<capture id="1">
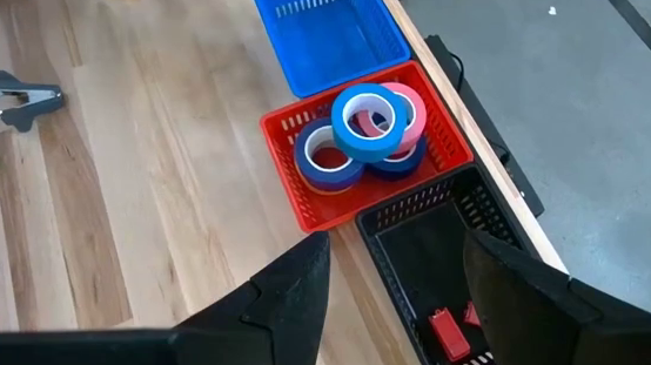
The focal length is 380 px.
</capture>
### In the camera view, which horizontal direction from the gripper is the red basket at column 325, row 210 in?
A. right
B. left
B

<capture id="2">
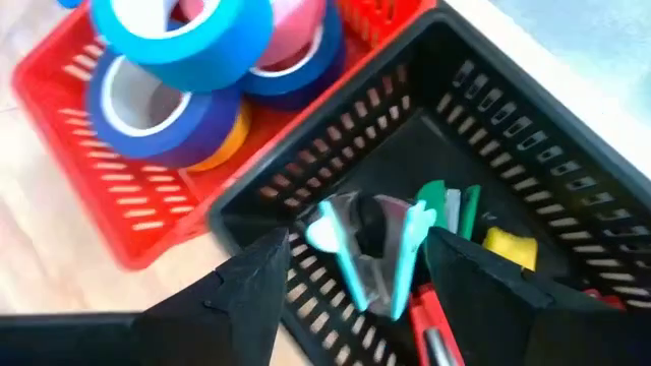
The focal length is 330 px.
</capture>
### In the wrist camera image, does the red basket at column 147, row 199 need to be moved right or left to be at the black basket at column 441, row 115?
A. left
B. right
B

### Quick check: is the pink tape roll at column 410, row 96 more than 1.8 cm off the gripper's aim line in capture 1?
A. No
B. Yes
B

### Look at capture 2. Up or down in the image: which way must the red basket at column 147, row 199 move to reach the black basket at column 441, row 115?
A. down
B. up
B

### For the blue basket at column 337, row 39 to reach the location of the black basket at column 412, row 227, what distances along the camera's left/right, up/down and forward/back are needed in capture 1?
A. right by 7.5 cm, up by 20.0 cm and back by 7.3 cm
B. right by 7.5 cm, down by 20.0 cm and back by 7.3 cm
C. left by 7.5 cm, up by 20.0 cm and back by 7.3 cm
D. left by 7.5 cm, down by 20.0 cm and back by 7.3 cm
B

